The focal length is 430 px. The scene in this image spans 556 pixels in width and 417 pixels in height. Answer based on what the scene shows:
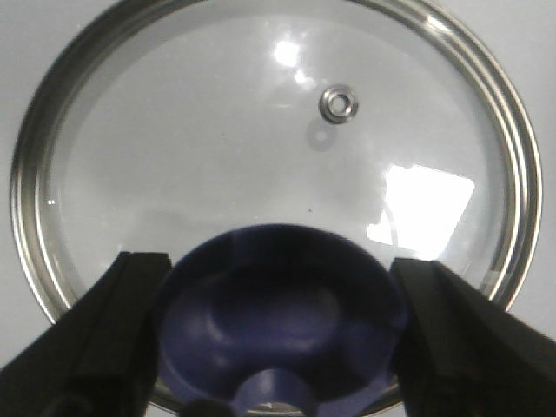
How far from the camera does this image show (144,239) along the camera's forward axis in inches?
6.01

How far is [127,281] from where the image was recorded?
0.338ft

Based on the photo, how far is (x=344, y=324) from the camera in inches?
4.01

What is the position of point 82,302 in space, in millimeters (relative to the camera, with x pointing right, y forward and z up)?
(-43, 95, -25)

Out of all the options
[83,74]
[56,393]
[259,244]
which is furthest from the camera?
[83,74]

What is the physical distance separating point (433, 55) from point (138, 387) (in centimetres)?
11.9

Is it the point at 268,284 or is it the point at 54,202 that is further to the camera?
the point at 54,202

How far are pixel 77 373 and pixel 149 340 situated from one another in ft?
0.063

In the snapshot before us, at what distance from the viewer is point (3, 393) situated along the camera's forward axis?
0.237ft

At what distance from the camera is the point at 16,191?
0.139 metres

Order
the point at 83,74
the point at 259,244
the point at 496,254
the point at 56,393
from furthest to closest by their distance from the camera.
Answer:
the point at 496,254 → the point at 83,74 → the point at 259,244 → the point at 56,393

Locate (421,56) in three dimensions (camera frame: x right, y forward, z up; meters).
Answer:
(0.043, 0.130, 0.040)

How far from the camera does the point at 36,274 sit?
0.479ft

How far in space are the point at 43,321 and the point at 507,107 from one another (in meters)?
0.178

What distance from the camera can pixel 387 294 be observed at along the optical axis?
0.324ft

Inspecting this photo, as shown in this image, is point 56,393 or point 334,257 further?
point 334,257

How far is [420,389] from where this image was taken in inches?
3.57

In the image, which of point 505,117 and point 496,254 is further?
point 496,254

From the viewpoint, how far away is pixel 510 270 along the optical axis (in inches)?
5.98

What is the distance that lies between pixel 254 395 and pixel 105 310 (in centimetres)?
3.9

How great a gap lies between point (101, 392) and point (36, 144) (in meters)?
0.088

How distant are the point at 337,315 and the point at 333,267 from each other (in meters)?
0.012

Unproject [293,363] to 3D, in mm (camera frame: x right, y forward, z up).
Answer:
(4, 102, -41)
